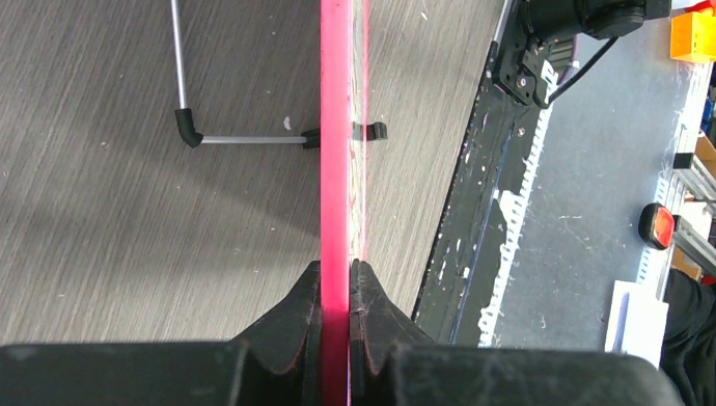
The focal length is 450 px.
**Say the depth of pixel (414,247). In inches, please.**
Approx. 17.3 inches

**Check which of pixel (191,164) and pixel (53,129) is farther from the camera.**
Pixel (191,164)

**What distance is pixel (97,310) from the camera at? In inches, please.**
Approx. 10.8 inches

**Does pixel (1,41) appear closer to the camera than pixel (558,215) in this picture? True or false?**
True

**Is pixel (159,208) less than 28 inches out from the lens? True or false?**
True

